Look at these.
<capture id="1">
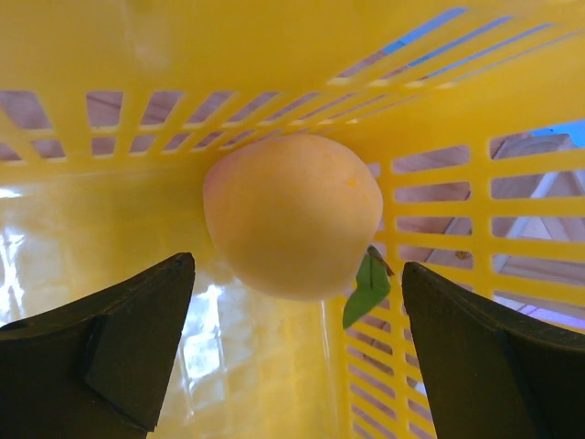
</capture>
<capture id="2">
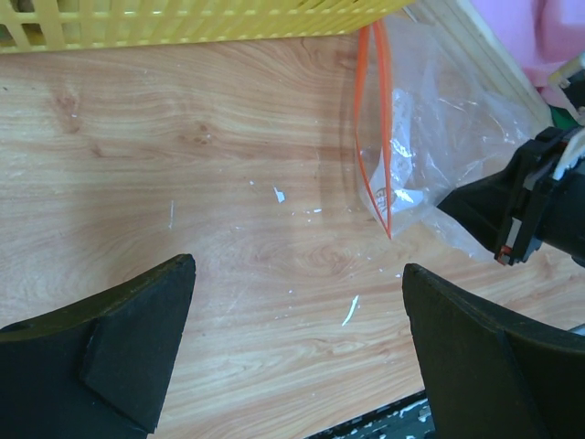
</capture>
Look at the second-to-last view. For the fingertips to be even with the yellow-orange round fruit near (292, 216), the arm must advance 1.4 centimeters.
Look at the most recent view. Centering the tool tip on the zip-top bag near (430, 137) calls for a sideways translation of 14.6 centimeters to the right.
